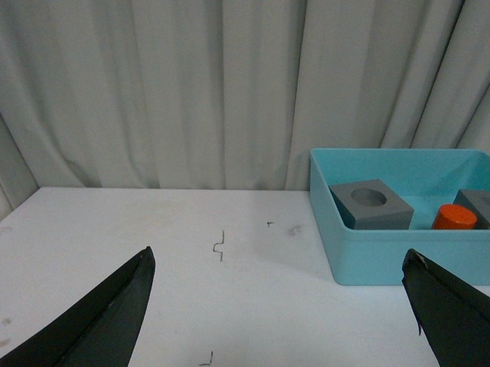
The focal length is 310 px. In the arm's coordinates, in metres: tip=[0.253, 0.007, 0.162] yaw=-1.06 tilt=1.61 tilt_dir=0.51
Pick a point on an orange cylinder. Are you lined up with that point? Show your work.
Orange cylinder: at (453, 215)
Spot straight below the gripper: below the picture
Error right in the picture ≈ 0.280 m
Error up in the picture ≈ 0.267 m
Picture right, in the arm's axes = (cos(yaw), sin(yaw)) = (cos(-1.06), sin(-1.06)) = (0.489, -0.872)
Picture up, in the arm's axes = (-sin(yaw), cos(yaw)) = (0.872, 0.489)
Move = error right × picture right + error up × picture up = 0.280 × (0.489, -0.872) + 0.267 × (0.872, 0.489) = (0.370, -0.114) m
New position = tip + move = (0.253, 0.007) + (0.370, -0.114) = (0.623, -0.107) m
Length of the move = √(0.370² + (-0.114)²) = 0.387 m
Lined up (within 0.02 m)? 0.387 ≥ 0.02, so no
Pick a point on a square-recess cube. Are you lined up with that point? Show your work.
Square-recess cube: at (368, 206)
Spot straight below the gripper: below the picture
Error right in the picture ≈ 0.181 m
Error up in the picture ≈ 0.308 m
Picture right, in the arm's axes = (cos(yaw), sin(yaw)) = (cos(-1.06), sin(-1.06)) = (0.489, -0.872)
Picture up, in the arm's axes = (-sin(yaw), cos(yaw)) = (0.872, 0.489)
Move = error right × picture right + error up × picture up = 0.181 × (0.489, -0.872) + 0.308 × (0.872, 0.489) = (0.357, -0.007) m
New position = tip + move = (0.253, 0.007) + (0.357, -0.007) = (0.610, 0.000) m
Length of the move = √(0.357² + (-0.007)²) = 0.357 m
Lined up (within 0.02 m)? 0.357 ≥ 0.02, so no
